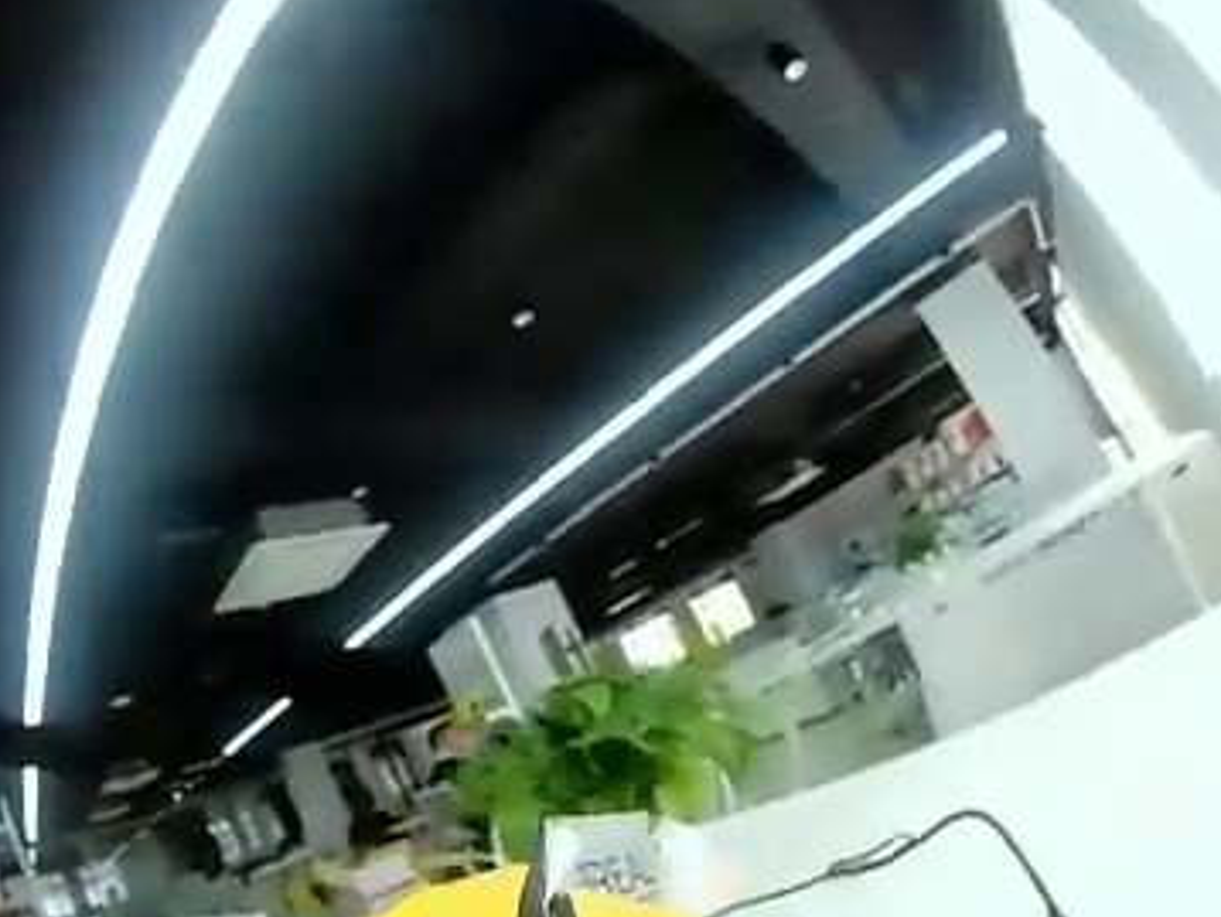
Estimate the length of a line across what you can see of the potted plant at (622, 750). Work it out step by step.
Actual span ≈ 34.5 cm
Edge pixels: (458, 791), (749, 719)
Span in the image = sqrt((749 - 458)^2 + (791 - 719)^2) = 300 px
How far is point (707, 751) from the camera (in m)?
0.77
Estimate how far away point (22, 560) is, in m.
2.92
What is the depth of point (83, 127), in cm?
142.4
